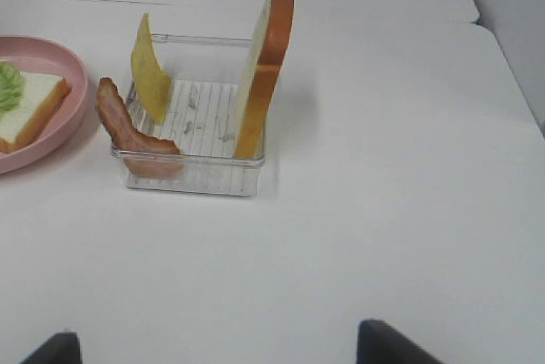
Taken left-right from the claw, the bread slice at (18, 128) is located 7 in left.
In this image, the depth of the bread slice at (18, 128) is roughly 19 in.
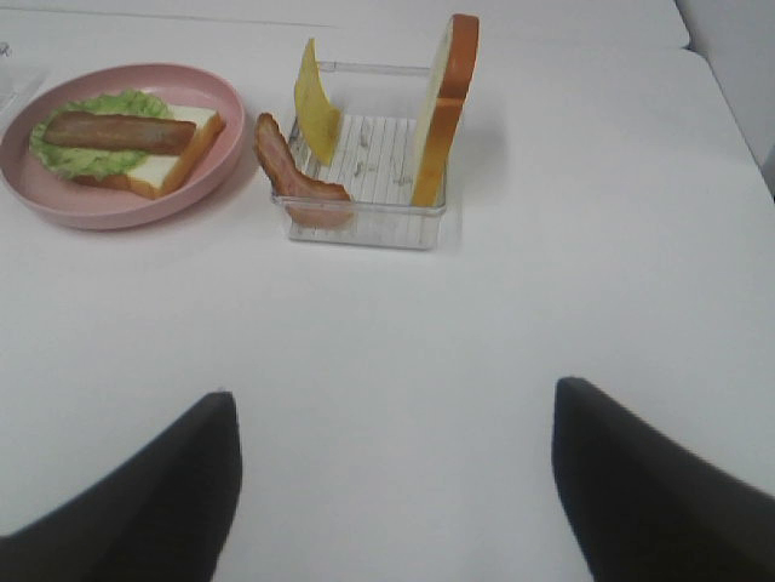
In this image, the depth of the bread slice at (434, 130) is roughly 17 in.
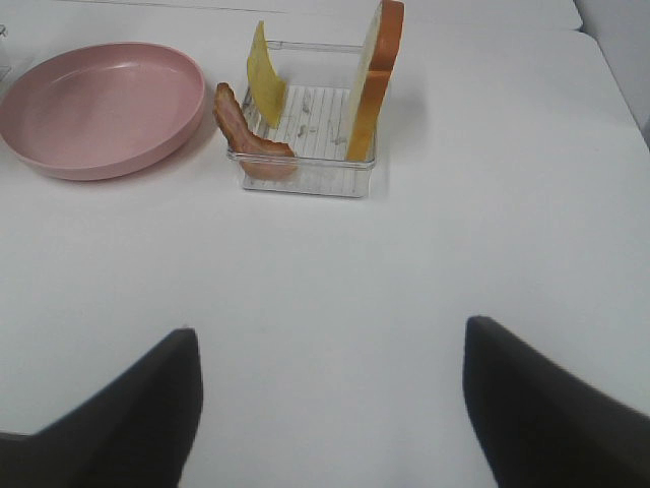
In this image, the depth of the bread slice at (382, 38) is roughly 16 in.
